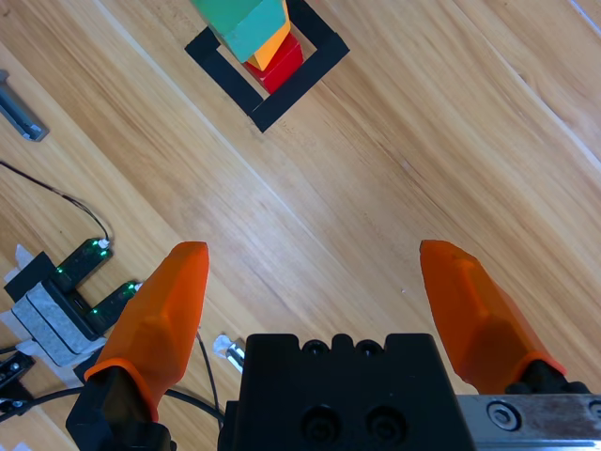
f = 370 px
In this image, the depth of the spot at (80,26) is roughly 0.327m.
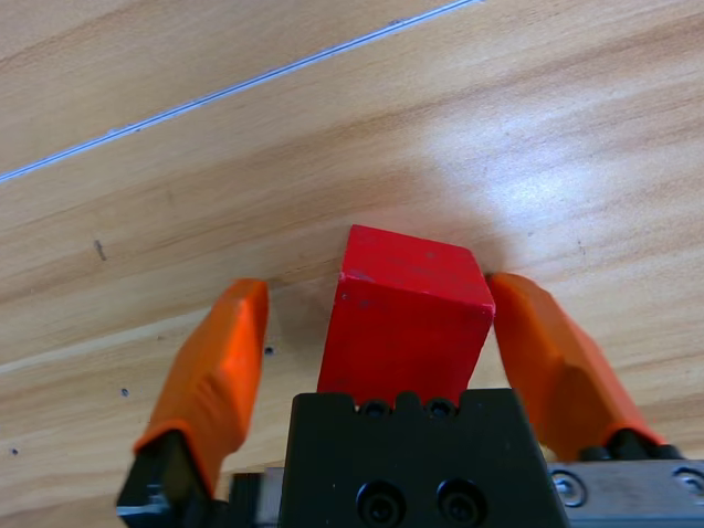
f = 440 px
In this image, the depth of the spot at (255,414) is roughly 0.179m.
